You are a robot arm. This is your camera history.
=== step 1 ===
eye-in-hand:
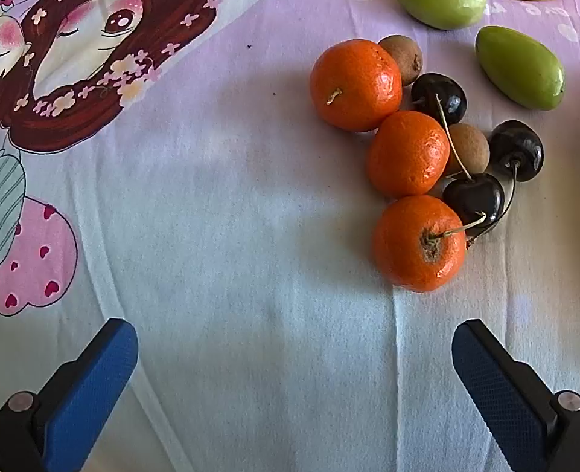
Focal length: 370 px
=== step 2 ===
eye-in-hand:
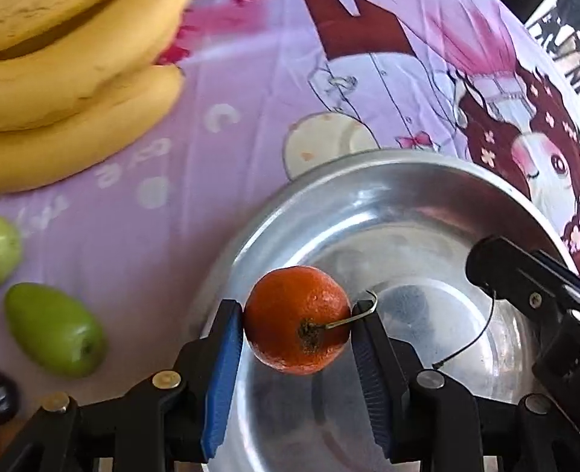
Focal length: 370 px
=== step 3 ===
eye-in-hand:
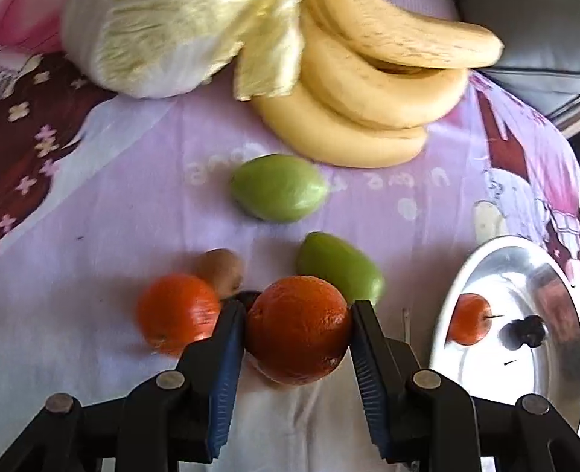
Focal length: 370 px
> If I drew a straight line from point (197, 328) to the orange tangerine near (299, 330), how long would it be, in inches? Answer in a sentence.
The straight-line distance between point (197, 328) and the orange tangerine near (299, 330) is 2.5 inches.
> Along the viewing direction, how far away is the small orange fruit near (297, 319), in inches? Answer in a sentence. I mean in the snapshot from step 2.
The small orange fruit near (297, 319) lies at roughly 4.4 inches from the camera.
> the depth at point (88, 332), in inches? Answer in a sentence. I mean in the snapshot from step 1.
In camera coordinates, point (88, 332) has a depth of 5.8 inches.
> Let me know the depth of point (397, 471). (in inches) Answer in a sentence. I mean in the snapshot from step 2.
The camera depth at point (397, 471) is 6.3 inches.
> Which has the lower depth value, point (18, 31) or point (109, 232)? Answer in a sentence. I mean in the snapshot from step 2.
When point (18, 31) and point (109, 232) are compared by distance to the camera, the closer is point (18, 31).
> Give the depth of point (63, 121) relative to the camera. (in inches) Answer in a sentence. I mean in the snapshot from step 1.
The camera depth at point (63, 121) is 6.8 inches.
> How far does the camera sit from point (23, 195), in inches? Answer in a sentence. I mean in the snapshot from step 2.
Seen from the camera, point (23, 195) lies at a depth of 6.6 inches.
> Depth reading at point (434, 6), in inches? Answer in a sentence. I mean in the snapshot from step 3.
The distance between the lens and point (434, 6) is 16.3 inches.
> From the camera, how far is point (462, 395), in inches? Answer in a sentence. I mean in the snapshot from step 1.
Point (462, 395) sits 5.2 inches from the camera.
